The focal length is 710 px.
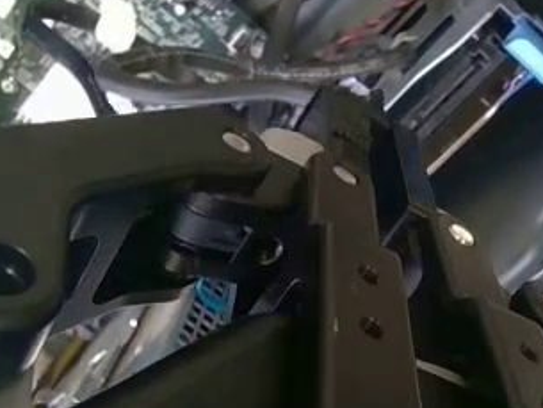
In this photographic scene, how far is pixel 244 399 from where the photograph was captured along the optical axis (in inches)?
3.02

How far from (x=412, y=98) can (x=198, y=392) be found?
0.15 m

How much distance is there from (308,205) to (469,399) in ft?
0.12

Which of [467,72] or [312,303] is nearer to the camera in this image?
[312,303]

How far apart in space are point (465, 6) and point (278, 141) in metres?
0.11

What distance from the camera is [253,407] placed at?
76mm

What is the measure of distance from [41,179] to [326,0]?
0.879ft

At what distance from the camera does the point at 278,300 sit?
10.0 centimetres

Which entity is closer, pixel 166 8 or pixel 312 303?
pixel 312 303

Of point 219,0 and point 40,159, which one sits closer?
point 40,159

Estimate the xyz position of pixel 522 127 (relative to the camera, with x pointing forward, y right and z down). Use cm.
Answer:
(29.0, 10.7, -3.3)

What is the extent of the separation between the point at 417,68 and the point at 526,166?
0.284 ft

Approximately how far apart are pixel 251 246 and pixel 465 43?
11.1 centimetres

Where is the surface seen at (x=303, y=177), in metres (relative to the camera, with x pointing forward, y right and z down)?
(0.119, 0.006, -0.005)

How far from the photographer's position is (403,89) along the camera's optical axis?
207 mm

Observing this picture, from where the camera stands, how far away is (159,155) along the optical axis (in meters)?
0.10

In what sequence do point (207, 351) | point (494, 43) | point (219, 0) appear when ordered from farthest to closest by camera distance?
point (219, 0) > point (494, 43) > point (207, 351)

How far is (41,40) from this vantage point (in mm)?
201

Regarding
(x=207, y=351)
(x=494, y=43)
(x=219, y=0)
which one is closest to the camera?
(x=207, y=351)

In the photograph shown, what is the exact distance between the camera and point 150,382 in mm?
74

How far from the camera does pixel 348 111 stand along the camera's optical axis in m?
0.15

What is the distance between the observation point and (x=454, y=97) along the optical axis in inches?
7.86

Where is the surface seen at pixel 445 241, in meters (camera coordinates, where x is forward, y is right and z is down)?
(0.119, 0.030, 0.006)
